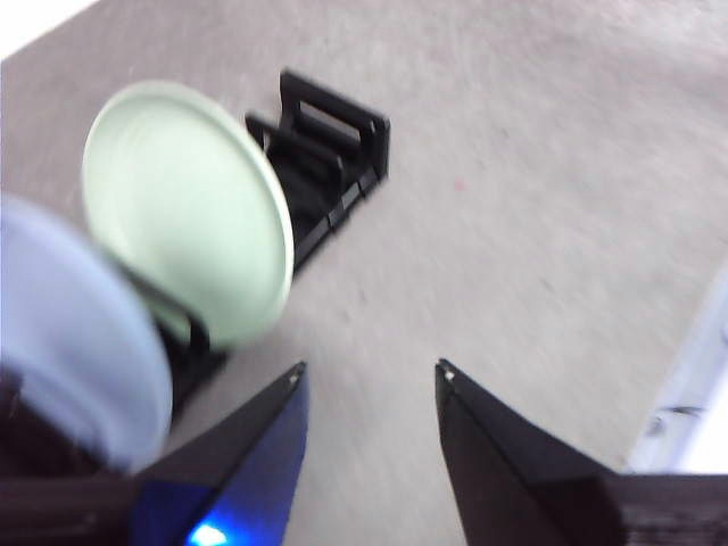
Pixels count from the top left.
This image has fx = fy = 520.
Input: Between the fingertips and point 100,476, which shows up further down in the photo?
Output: Point 100,476
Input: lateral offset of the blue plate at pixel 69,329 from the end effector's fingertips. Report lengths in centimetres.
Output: Left 20.9 centimetres
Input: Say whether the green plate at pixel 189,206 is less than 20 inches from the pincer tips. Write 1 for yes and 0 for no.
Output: 1
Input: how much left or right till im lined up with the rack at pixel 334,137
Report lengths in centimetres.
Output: Left 3.6 centimetres
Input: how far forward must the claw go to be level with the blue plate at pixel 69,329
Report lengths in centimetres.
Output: 20.8 centimetres
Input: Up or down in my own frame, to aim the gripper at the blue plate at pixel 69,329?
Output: Down
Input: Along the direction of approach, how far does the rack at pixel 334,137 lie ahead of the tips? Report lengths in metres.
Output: 0.389 metres
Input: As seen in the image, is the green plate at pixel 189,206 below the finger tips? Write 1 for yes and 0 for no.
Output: 0
